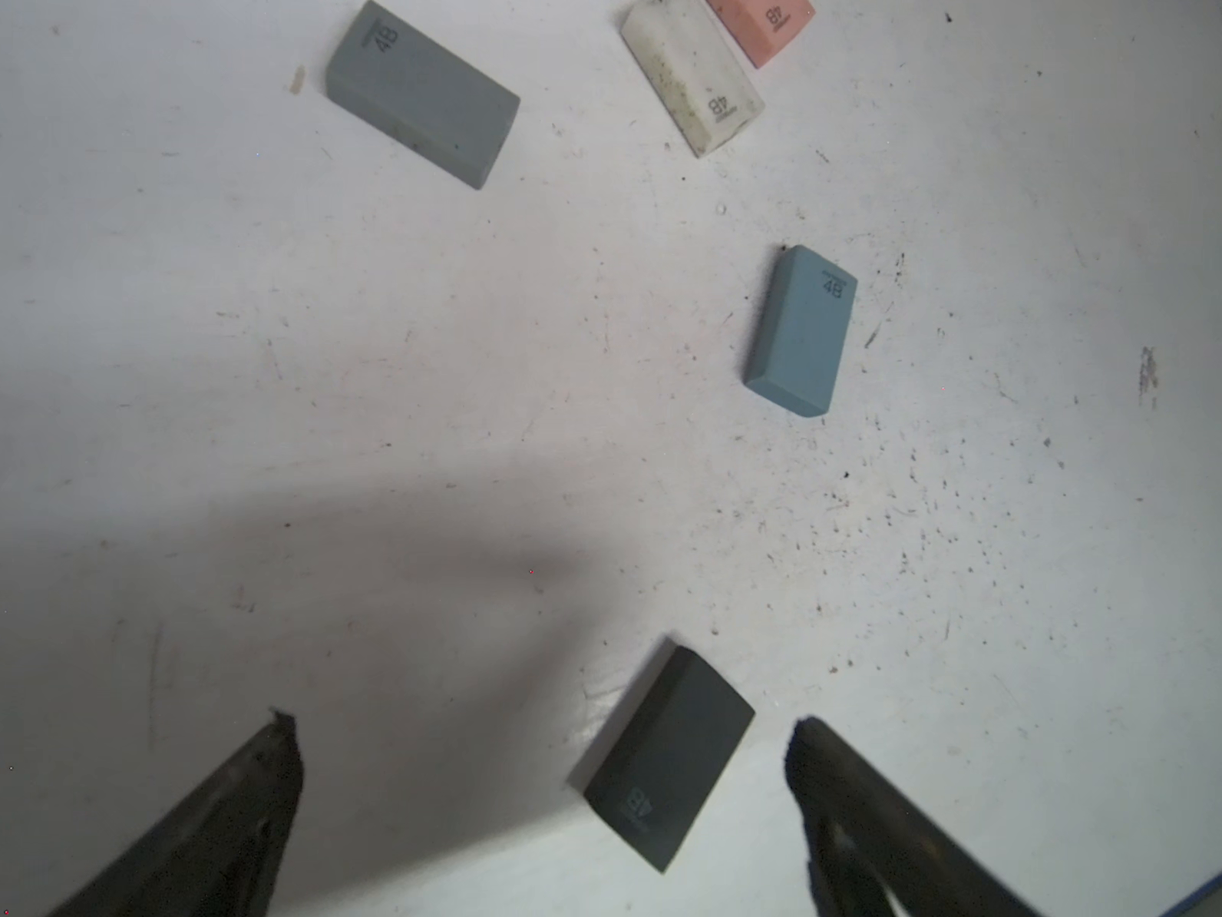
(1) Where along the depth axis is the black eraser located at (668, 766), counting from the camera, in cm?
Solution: 12.9 cm
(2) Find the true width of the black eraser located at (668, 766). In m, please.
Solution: 0.026 m
